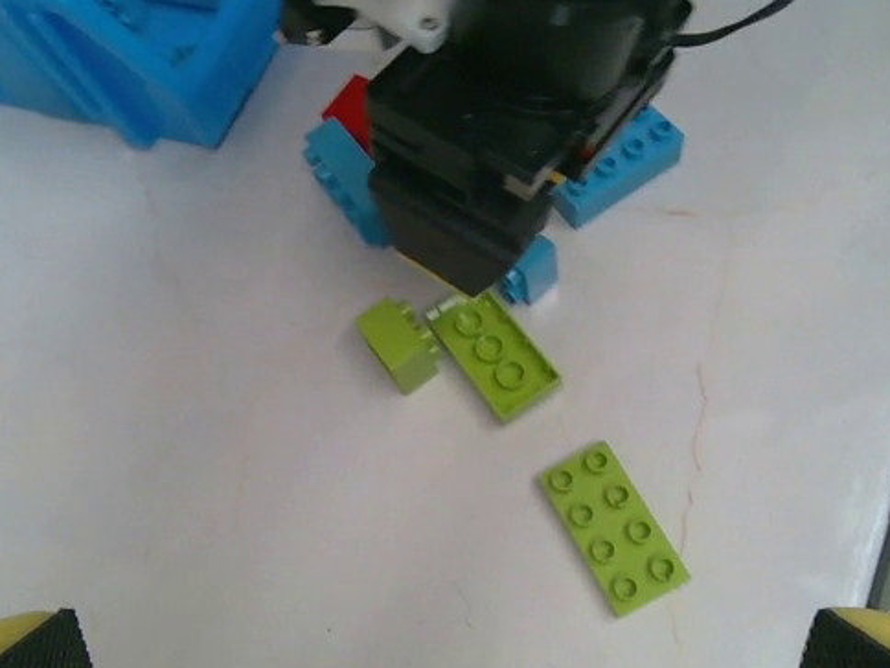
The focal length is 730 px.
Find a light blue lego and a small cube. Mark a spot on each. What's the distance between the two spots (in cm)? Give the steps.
Light blue lego: pixel (650, 144), depth ≈ 33.8 cm
Small cube: pixel (399, 341), depth ≈ 31.0 cm
Difference across the image ≈ 14.9 cm
Depth difference = 33.8 − 31.0 = 2.8 cm
Straight-line distance = √(difference across the image² + depth difference²) = √(14.9² + 2.8²) = 15.2 cm
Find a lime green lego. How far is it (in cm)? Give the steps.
Position in the image: (624, 545)
Opposite edges: (574, 457), (655, 599)
Size in the image = √((655 − 574)² + (599 − 457)²) = 163 px
True size ≈ 6.3 cm
Depth = focal length × true size / size in the image = 730 × 6.3 / 163 = 28.2 cm
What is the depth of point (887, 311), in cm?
30.6
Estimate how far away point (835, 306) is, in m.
0.31
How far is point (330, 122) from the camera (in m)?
0.36
